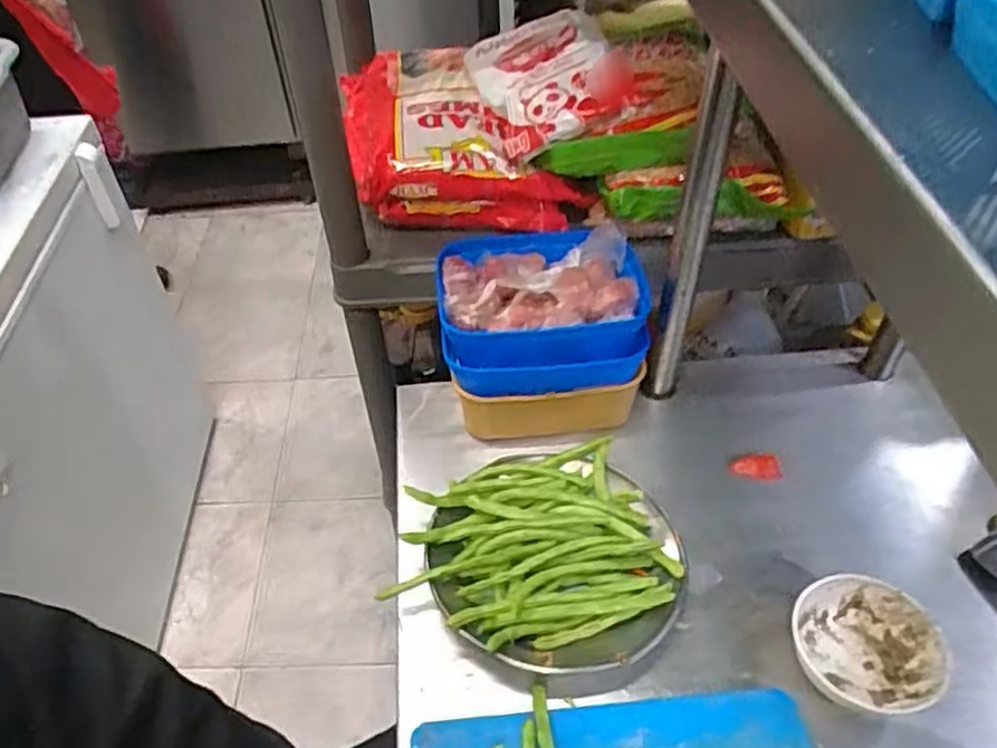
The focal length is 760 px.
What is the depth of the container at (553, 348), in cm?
77.7
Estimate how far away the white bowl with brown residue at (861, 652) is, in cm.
60.7
